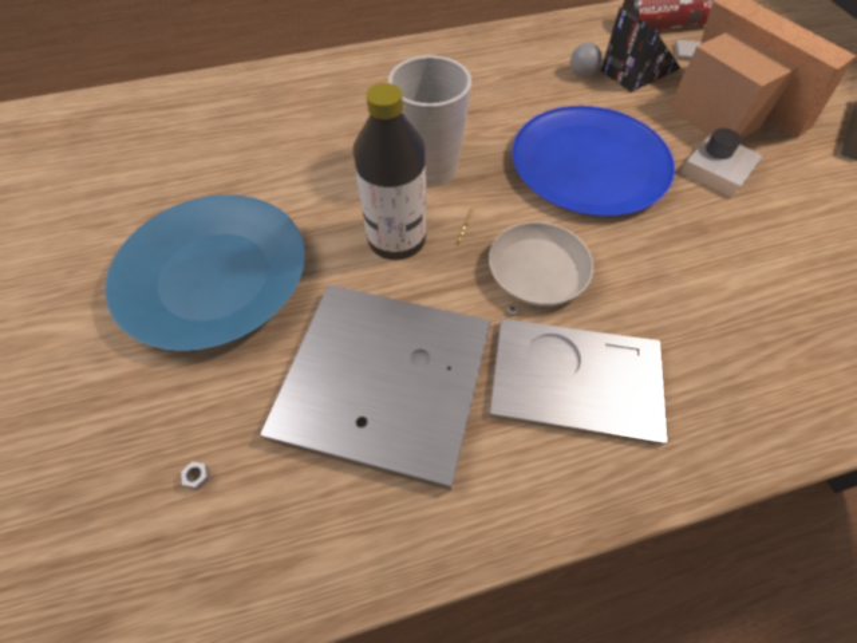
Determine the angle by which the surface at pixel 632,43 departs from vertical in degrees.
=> 0
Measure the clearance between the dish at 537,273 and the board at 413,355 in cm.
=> 3.6
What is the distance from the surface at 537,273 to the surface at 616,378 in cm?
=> 13.8
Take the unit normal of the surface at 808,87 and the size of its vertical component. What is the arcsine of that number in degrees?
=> 16
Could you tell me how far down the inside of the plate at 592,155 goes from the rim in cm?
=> 1.1
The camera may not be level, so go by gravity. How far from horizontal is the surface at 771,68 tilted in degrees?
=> 0
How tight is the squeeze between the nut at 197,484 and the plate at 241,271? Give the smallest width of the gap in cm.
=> 10.3
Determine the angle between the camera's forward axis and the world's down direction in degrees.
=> 32
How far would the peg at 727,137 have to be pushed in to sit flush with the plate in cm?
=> 1.9
